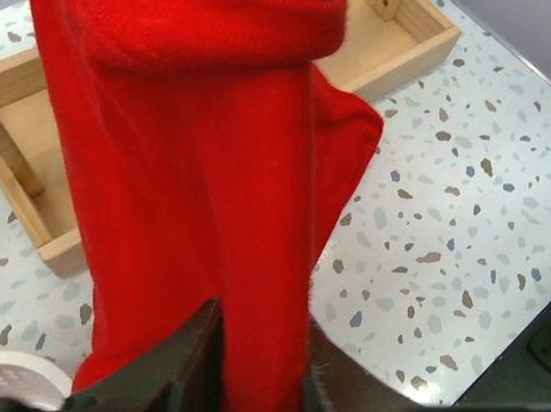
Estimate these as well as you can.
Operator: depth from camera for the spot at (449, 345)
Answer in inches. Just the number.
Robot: 18.7
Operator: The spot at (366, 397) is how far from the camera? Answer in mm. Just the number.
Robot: 73
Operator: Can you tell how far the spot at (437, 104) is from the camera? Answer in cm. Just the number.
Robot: 62.3
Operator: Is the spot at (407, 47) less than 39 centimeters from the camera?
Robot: nope
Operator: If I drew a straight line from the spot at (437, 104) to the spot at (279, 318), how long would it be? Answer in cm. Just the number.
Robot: 58.9
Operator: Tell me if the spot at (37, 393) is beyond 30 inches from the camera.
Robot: nope
